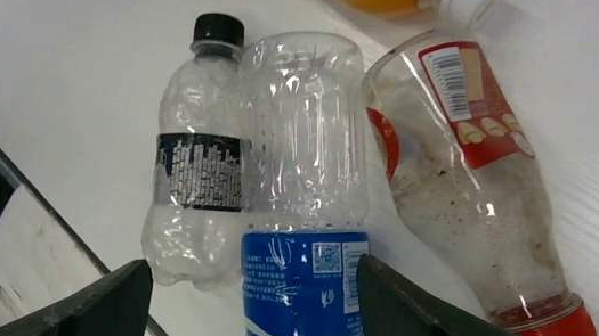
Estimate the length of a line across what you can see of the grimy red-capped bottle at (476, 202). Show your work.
Physical size ≈ 5.7 cm
Endpoints: (408, 226), (541, 180)
Size in the image = √((541 − 408)² + (226 − 180)²) = 141 px
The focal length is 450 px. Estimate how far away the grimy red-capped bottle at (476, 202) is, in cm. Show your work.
Depth = focal length × physical size ÷ size in the image = 450 × 5.7 ÷ 141 = 18.2 cm
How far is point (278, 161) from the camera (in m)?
0.225
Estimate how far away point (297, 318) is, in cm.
20.2
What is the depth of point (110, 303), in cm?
11.1
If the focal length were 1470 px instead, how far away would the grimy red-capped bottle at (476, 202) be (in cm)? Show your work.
Depth = focal length × physical size ÷ size in the image = 1470 × 5.7 ÷ 141 = 59.4 cm
